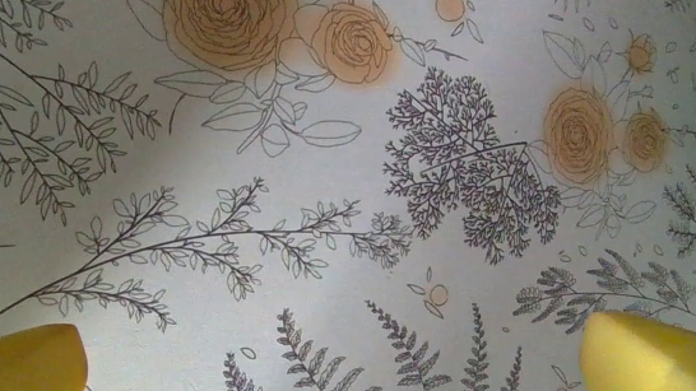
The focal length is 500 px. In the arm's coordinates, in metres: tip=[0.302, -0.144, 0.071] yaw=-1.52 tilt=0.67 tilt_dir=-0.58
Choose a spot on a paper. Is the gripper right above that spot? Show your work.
Paper: at (324, 129)
Spot straight below the gripper: (248, 293)
Error right in the picture ≈ 0.025 m
Error up in the picture ≈ 0.049 m
Picture right, in the arm's axes = (cos(yaw), sin(yaw)) = (cos(-1.52), sin(-1.52)) = (0.051, -0.999)
Picture up, in the arm's axes = (-sin(yaw), cos(yaw)) = (0.999, 0.051)
Move = error right * picture right + error up * picture up = 0.025 * (0.051, -0.999) + 0.049 * (0.999, 0.051) = (0.050, -0.022) m
Goal = tip + move = (0.302, -0.144) + (0.050, -0.022) = (0.352, -0.166) m
Distance to move = sqrt(0.050^2 + (-0.022)^2) = 0.055 m
Lined up (within 0.02 m)? 0.055 >= 0.02, so no
